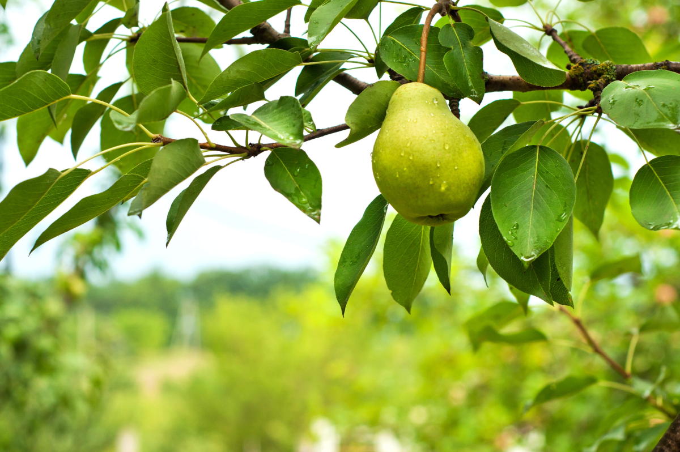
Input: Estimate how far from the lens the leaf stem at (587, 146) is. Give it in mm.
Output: 499 millimeters
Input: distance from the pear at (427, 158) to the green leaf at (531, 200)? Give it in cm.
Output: 6.4 centimeters
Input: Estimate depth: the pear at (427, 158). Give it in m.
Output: 0.411 meters
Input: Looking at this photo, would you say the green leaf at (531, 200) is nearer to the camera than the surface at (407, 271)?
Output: yes
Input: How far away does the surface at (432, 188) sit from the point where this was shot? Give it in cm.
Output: 41.2 centimeters
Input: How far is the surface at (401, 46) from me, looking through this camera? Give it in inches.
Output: 18.7 inches
